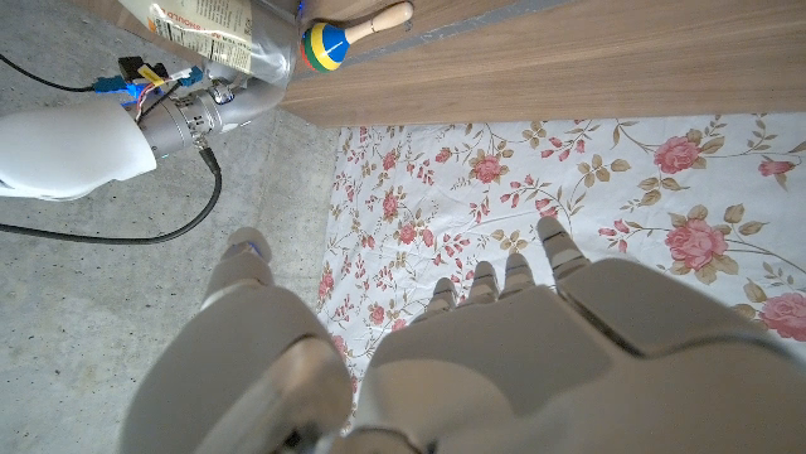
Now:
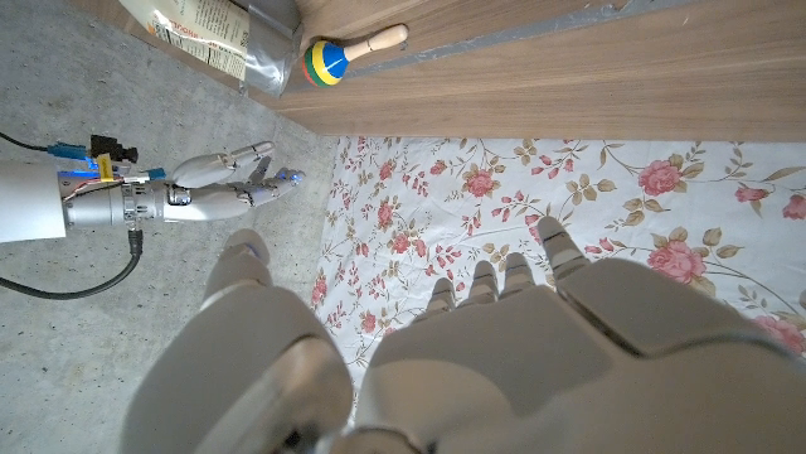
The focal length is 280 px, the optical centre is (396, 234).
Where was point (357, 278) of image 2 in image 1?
[363, 270]
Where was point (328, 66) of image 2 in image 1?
[327, 49]
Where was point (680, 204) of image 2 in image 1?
[699, 181]
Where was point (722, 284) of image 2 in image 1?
[745, 262]
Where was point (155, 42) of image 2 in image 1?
[150, 36]
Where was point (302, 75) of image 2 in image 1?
[302, 61]
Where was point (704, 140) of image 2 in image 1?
[724, 113]
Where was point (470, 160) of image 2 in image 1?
[476, 146]
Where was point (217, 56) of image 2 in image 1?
[220, 47]
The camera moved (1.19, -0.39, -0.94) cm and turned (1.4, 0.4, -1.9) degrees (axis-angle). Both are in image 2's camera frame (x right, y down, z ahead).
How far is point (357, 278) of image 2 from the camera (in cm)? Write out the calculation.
In image 1: (363, 270)
Lens distortion: small
With the camera's turn undone = (363, 270) rotated by (-1.4, -0.4, 1.9) degrees = (360, 276)
Disparity in x = 360 - 357 = 3 px, too small to triangulate
Estimated depth ≈ 83.2 cm
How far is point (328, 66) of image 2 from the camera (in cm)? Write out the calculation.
In image 1: (327, 49)
Lens distortion: small, but non-square pixels can throw off triangulation
Estimated depth ≈ 40.4 cm
